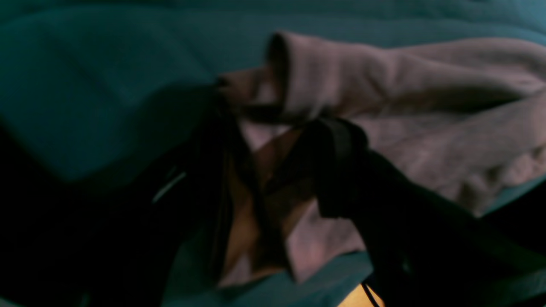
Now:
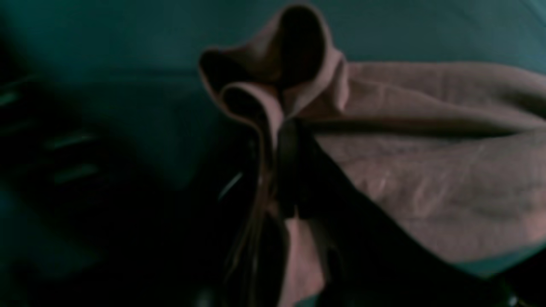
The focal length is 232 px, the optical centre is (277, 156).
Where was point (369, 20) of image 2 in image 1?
out of view
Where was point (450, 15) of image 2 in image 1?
out of view
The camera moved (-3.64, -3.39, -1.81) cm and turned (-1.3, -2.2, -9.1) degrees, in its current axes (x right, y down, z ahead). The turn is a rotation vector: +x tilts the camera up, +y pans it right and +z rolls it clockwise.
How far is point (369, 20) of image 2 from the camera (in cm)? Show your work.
Same point in image 1: out of view, so can't triangulate
Depth: about 11.7 cm
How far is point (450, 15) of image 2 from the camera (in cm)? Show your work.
Same point in image 1: out of view, so can't triangulate
Depth: about 12.8 cm
